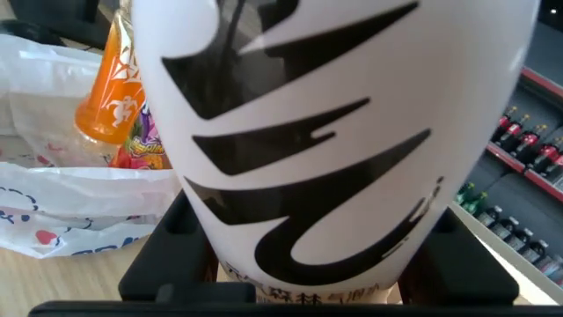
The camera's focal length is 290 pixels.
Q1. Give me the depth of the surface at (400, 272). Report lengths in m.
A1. 0.082 meters

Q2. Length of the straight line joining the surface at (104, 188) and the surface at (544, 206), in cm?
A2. 204.8 centimeters

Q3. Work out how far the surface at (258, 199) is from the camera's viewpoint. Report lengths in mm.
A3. 58 millimeters

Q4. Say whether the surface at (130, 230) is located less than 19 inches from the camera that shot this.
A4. yes

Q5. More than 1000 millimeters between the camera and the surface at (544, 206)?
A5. yes

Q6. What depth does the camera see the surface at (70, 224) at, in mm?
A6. 228 millimeters

